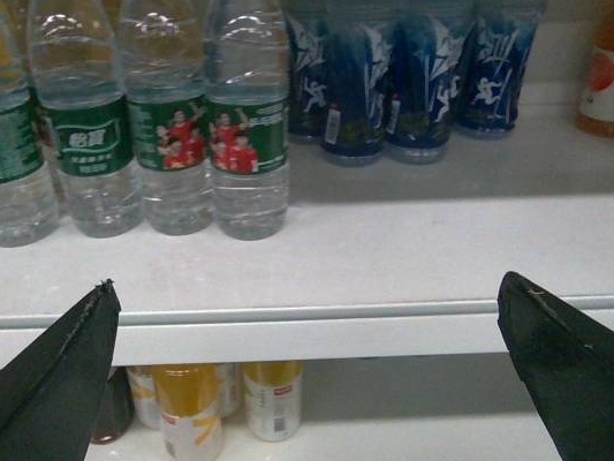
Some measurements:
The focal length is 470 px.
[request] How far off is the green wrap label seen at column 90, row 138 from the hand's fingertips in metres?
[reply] 0.283 m.
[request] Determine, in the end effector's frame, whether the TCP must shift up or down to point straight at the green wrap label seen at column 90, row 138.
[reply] Down.
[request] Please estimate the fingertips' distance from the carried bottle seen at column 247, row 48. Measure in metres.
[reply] 0.245 m.
